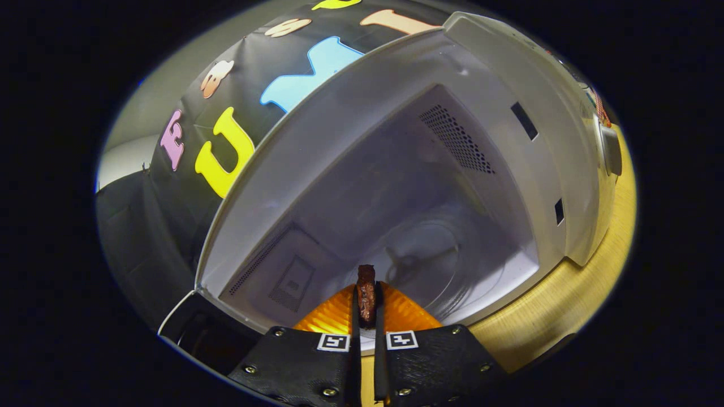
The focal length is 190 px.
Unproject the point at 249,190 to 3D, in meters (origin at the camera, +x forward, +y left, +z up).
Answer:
(0.085, 0.064, 0.013)

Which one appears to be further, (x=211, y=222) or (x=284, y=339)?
(x=211, y=222)

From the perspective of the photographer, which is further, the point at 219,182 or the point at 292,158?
the point at 219,182

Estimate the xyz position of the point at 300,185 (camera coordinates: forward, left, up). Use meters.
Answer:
(0.087, 0.033, 0.015)

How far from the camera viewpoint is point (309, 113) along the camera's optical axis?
0.229 feet

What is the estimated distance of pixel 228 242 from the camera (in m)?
0.10

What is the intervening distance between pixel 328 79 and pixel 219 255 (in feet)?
0.48

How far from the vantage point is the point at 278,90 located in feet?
1.27

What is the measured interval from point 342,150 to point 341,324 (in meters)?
0.10

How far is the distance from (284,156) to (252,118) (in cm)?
55.3

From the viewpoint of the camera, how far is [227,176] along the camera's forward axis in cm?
47.8

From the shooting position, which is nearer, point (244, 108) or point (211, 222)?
point (244, 108)

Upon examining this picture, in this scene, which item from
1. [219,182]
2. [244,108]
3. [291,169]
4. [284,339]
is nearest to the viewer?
[284,339]

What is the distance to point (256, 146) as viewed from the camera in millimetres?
454

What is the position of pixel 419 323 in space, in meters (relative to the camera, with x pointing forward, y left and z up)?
(0.078, -0.028, -0.069)

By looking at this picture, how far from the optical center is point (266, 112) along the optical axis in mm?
418

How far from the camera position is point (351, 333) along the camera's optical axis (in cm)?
7.2

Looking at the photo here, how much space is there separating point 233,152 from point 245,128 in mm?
99

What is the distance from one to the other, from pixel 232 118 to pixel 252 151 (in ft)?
0.61

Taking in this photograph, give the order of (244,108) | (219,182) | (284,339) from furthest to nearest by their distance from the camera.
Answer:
(219,182), (244,108), (284,339)

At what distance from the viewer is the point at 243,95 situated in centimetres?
39.2

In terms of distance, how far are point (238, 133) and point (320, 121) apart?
587 millimetres

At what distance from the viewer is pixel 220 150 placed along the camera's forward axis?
17.82 inches
